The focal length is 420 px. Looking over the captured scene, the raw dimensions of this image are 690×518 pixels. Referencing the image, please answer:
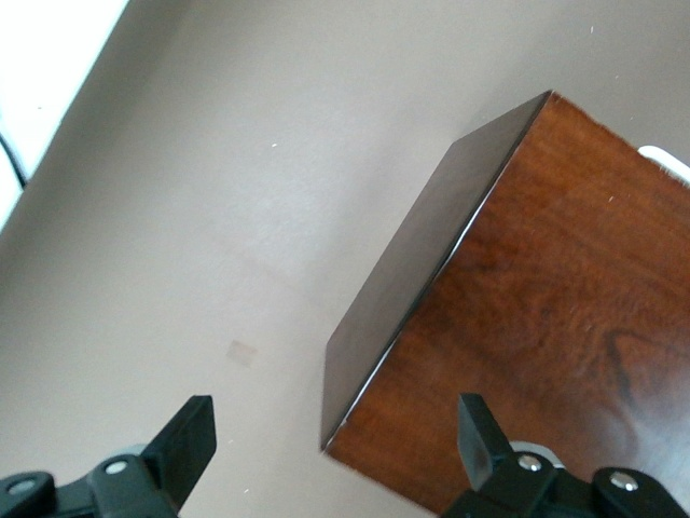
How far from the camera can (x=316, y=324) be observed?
0.465 m

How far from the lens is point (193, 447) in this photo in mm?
135

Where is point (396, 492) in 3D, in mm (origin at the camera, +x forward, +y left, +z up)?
(264, -30, -145)

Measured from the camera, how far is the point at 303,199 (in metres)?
0.449

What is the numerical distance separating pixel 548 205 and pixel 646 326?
100mm

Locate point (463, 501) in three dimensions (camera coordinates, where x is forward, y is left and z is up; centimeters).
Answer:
(8.6, -2.4, -4.9)

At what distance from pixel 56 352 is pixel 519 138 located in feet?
1.660

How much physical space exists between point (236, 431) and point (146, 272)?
0.206 metres

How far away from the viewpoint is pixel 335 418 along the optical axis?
0.886 ft

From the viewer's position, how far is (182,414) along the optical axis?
0.442ft

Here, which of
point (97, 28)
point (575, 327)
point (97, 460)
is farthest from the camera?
point (97, 460)

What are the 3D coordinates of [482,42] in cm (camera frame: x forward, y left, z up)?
(43.5, -14.1, 23.2)

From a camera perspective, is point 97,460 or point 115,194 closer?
point 115,194

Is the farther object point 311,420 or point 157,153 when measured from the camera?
point 311,420

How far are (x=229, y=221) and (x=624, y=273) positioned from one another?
14.16 inches

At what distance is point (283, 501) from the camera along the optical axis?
49.0cm

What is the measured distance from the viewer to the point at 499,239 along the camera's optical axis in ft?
0.810

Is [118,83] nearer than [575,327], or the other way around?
[575,327]

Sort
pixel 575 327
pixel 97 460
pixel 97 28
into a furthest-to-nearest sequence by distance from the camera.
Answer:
pixel 97 460, pixel 97 28, pixel 575 327

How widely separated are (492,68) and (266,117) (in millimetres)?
243

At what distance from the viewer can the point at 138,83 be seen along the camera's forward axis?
1.409ft

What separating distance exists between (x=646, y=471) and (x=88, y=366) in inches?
20.51

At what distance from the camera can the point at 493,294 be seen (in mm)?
250
